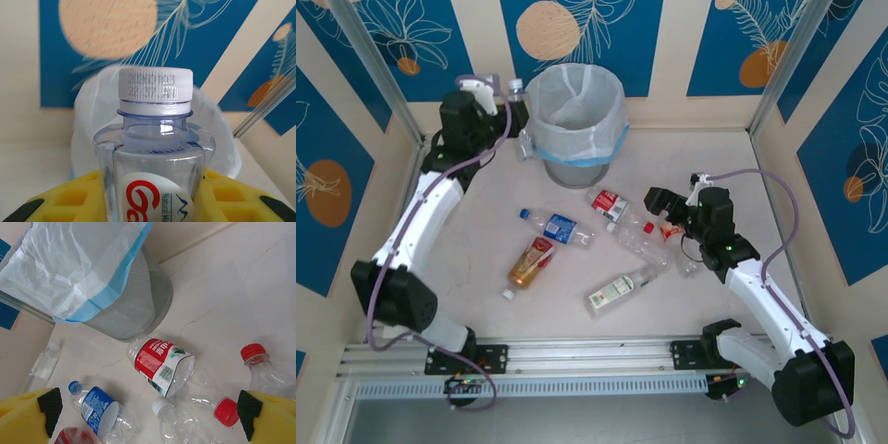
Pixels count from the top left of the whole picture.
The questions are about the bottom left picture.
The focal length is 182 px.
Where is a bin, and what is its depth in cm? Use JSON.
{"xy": [129, 310], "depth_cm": 37.4}
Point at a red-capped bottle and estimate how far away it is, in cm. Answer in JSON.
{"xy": [259, 365], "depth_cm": 23.6}
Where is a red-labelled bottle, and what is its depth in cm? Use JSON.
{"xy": [162, 363], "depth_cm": 31.7}
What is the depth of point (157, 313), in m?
0.408
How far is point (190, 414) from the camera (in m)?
0.285
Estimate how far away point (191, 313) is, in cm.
37.6
